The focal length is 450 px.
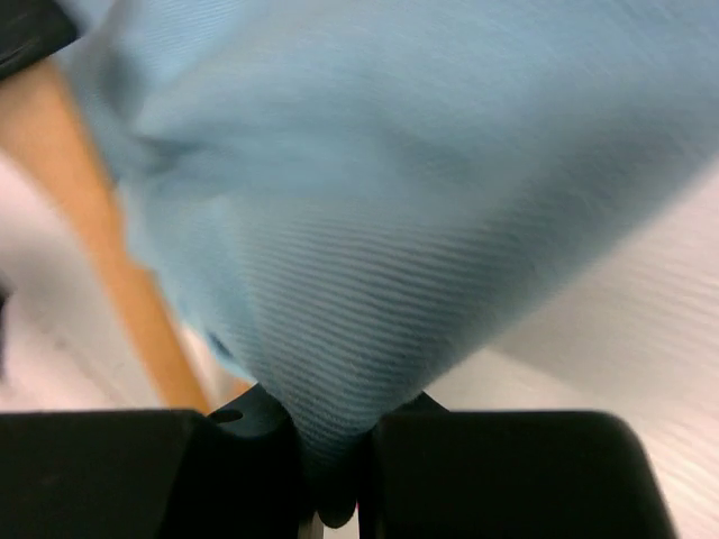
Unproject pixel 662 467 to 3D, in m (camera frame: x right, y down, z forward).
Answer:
(0.099, 0.064, 0.145)

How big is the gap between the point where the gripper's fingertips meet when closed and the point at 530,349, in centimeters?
6.9

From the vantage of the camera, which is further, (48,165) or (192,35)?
(192,35)

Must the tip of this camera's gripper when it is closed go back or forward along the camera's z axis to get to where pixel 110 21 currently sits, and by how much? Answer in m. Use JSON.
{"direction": "forward", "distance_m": 0.062}

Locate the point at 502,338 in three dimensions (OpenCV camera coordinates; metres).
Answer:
(0.053, 0.025, 0.167)

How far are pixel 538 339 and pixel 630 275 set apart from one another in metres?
0.037

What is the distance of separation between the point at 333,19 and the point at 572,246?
0.118 m

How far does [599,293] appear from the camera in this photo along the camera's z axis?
5.79 inches

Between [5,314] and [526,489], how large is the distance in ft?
1.708

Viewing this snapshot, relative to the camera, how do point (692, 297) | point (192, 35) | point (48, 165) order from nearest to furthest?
point (692, 297) < point (48, 165) < point (192, 35)

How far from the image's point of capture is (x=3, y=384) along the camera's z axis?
44.6 centimetres

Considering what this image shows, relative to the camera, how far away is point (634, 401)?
0.147 meters

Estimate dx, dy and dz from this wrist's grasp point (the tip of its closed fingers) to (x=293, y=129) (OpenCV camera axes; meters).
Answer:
(-0.021, -0.074, 0.020)

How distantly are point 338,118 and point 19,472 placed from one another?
151 millimetres

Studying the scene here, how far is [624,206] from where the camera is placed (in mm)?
137

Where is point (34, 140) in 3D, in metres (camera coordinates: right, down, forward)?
(-0.113, -0.046, 0.152)

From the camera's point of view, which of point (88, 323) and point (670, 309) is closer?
point (670, 309)

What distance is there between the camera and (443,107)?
0.497 ft

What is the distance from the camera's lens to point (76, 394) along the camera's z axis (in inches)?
14.21

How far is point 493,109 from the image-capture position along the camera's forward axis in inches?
5.73

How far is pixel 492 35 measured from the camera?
14.5 centimetres

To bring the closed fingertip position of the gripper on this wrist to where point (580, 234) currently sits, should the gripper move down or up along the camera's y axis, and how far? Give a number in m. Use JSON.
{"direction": "up", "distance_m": 0.031}

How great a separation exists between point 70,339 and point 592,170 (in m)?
0.385

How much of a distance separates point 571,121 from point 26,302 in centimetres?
44.6

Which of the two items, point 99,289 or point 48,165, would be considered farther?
point 99,289

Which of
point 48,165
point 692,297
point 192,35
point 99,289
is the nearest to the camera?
point 692,297

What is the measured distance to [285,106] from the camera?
169 mm
